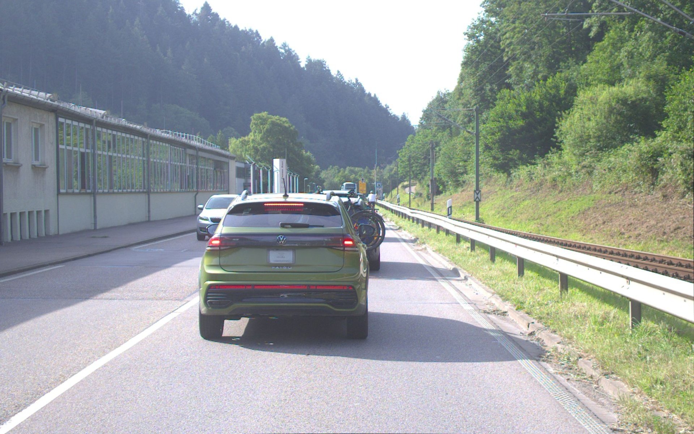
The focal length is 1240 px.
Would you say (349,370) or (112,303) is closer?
(349,370)

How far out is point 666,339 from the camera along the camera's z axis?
37.7 feet

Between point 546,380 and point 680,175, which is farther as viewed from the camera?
point 680,175

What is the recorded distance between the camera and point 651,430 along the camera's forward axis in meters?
8.04

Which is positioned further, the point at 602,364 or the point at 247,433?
the point at 602,364

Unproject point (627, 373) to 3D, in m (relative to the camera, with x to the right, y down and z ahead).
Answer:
(2.24, 1.26, 9.81)

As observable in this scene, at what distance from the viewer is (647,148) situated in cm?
7016

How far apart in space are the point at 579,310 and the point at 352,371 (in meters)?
4.72

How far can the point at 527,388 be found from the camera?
997cm

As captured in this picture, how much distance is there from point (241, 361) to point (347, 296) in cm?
115

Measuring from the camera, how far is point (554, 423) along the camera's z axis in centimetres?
848

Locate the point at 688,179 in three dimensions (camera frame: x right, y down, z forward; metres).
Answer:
(15.01, -1.43, 54.12)

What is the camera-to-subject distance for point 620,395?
31.1 ft

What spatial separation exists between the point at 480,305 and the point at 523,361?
6.05 m

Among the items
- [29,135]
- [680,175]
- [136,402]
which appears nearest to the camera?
[136,402]

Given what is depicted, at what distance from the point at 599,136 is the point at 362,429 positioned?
67.8m

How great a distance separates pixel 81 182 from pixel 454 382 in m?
32.5

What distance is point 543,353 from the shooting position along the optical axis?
1247 centimetres

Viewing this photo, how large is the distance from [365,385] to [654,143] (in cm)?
5697

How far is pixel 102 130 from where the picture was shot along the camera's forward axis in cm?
4463

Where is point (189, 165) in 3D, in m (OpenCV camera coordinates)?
(-8.43, -2.55, 67.31)

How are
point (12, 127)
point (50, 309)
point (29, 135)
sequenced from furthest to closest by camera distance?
point (29, 135) > point (12, 127) > point (50, 309)

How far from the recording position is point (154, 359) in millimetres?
11563
